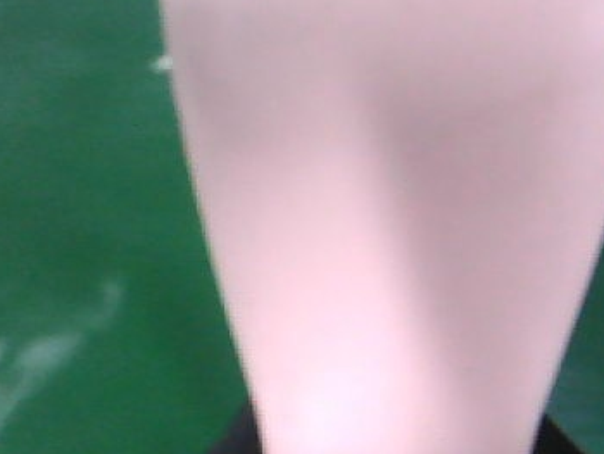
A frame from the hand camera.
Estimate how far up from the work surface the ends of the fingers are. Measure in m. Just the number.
0.058
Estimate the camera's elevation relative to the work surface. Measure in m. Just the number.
0.157
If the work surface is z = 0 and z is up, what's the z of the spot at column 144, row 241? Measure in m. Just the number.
0.000
